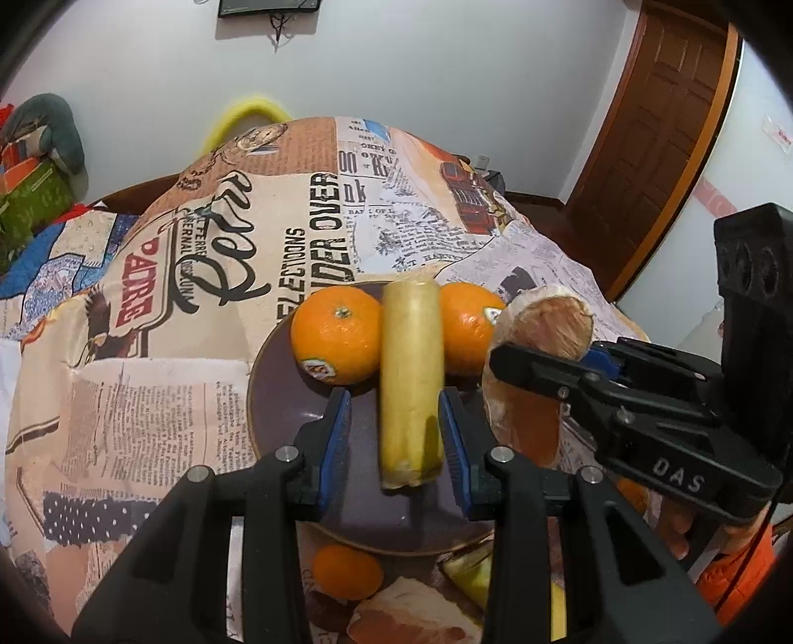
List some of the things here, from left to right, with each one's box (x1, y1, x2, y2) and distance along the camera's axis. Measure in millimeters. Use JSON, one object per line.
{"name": "dark purple plate", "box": [248, 282, 492, 556], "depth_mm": 140}
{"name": "orange fruit", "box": [290, 286, 381, 385], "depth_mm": 165}
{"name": "orange fruit", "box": [312, 544, 384, 601], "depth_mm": 100}
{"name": "yellow cylindrical food", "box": [379, 278, 444, 489], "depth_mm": 136}
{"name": "orange fruit", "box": [440, 282, 505, 376], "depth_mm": 180}

